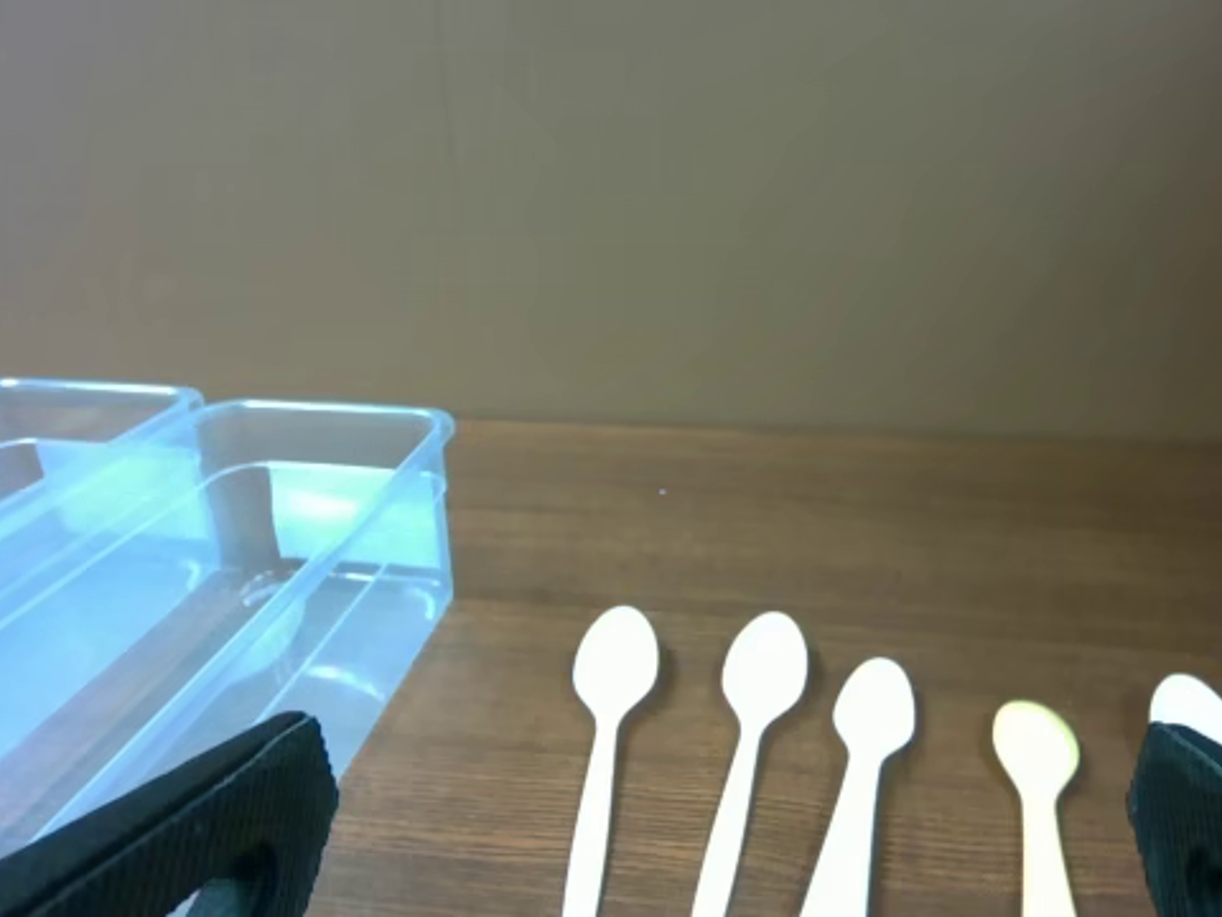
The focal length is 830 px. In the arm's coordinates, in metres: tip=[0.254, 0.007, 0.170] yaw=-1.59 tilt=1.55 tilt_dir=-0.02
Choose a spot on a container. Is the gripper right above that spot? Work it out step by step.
Container: at (67, 689)
Where the gripper would land: below the picture
Gap right in the picture ~ -0.289 m
Gap up in the picture ~ 0.204 m
Picture right, in the arm's axes = (cos(yaw), sin(yaw)) = (cos(-1.59), sin(-1.59)) = (-0.019, -1.000)
Picture up, in the arm's axes = (-sin(yaw), cos(yaw)) = (1.000, -0.019)
Move = gap right * picture right + gap up * picture up = -0.289 * (-0.019, -1.000) + 0.204 * (1.000, -0.019) = (0.209, 0.285) m
Goal = tip + move = (0.254, 0.007) + (0.209, 0.285) = (0.463, 0.292) m
Length of the move = sqrt(0.209**2 + 0.285**2) = 0.353 m
Lined up (within 0.02 m)? 0.353 >= 0.02, so no
